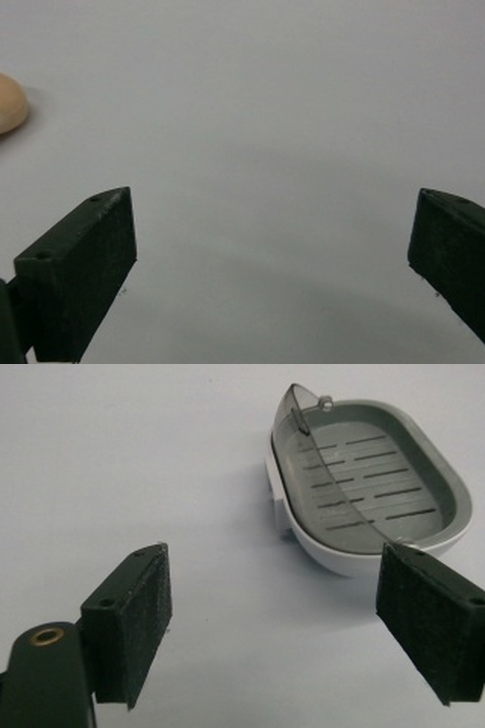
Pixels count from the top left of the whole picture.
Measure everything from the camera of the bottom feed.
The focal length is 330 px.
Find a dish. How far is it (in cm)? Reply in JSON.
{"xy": [376, 487], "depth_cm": 18.4}
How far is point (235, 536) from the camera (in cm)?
19.4
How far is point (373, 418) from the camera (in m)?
0.213
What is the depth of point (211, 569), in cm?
17.7
